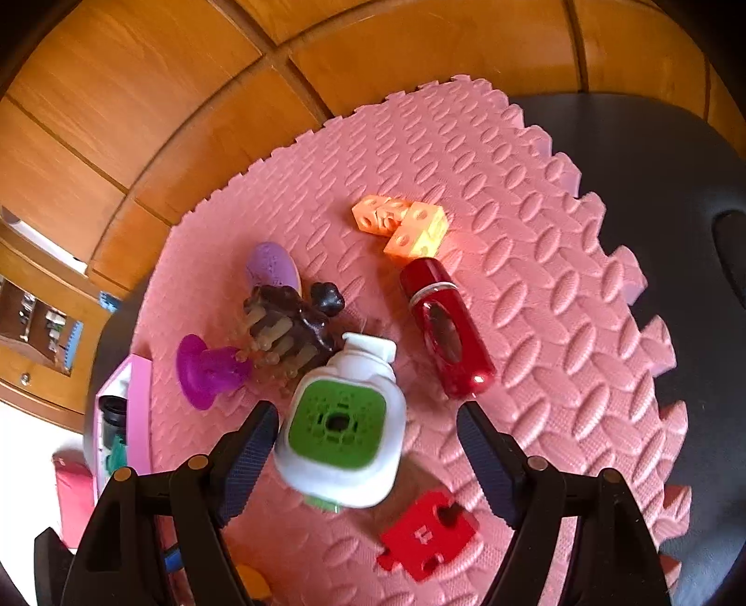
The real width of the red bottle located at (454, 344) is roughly 1 in.
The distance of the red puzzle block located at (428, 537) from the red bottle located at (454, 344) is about 3 in.
